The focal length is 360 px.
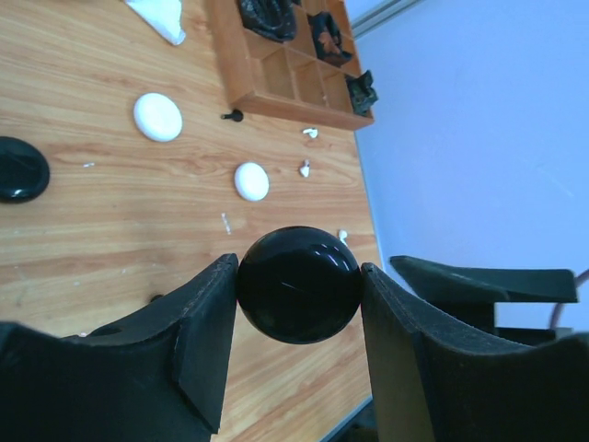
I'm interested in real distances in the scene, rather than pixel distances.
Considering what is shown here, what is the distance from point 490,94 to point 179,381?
29.89 inches

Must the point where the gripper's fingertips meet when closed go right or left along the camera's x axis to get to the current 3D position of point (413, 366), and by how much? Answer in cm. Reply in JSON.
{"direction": "right", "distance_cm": 2.5}

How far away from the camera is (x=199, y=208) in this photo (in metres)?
0.395

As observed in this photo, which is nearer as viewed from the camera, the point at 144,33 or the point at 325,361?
the point at 144,33

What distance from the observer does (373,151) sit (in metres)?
0.822

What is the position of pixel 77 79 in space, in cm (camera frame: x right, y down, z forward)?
(-20.0, -13.0, 31.9)

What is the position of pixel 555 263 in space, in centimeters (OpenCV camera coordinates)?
(44.8, 6.9, 62.3)

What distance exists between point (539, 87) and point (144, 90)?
0.644 meters

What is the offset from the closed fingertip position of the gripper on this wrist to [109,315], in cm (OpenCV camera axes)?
(-15.9, 5.8, 15.1)

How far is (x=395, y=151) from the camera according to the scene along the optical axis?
0.791 metres

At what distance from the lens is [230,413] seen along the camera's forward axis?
14.64 inches

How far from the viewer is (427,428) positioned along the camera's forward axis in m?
0.069

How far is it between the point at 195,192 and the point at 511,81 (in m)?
0.606

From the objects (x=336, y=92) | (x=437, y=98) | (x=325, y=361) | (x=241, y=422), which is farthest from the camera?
(x=437, y=98)

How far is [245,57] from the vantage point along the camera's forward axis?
0.439m

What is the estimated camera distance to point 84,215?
30.1 cm

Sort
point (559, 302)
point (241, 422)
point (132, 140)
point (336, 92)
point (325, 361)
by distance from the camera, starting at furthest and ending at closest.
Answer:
point (336, 92), point (325, 361), point (241, 422), point (132, 140), point (559, 302)

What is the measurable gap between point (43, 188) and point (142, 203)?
3.45 inches

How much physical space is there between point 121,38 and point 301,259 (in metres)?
0.358

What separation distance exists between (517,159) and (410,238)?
25.1cm

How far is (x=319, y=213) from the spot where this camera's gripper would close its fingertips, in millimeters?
433

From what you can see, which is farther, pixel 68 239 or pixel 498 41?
pixel 498 41

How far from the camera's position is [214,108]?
1.463ft

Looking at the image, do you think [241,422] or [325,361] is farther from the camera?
[325,361]

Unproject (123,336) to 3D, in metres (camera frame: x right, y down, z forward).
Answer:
(-0.035, 0.022, 0.070)

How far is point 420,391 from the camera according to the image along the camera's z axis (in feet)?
0.234

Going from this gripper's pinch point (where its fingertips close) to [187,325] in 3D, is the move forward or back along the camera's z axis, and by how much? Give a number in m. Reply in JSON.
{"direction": "back", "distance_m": 0.064}
